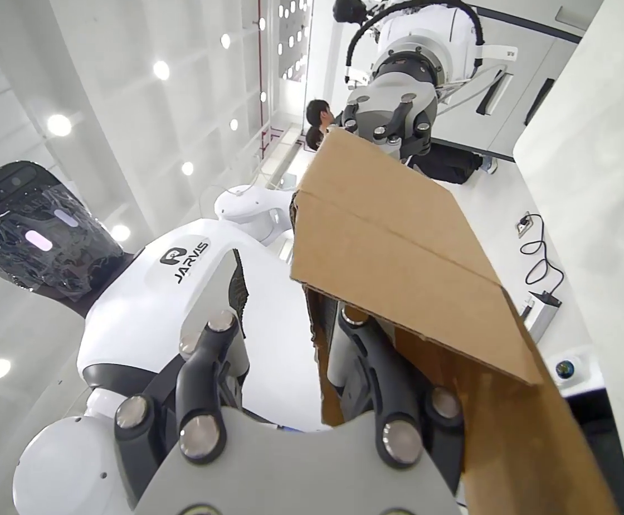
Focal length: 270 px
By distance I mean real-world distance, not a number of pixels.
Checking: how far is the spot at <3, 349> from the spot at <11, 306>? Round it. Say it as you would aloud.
fifty-four centimetres

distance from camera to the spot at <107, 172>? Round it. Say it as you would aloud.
three hundred thirty-seven centimetres

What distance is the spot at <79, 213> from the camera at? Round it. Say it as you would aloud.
thirty-nine centimetres

